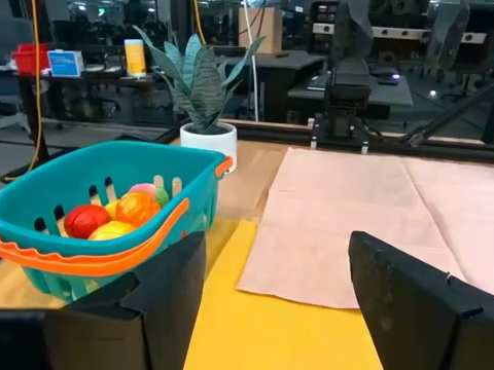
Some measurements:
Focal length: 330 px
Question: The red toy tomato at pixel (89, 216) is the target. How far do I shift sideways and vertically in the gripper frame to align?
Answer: Left 173mm, down 86mm.

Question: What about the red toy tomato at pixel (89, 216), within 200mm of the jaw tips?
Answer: No.

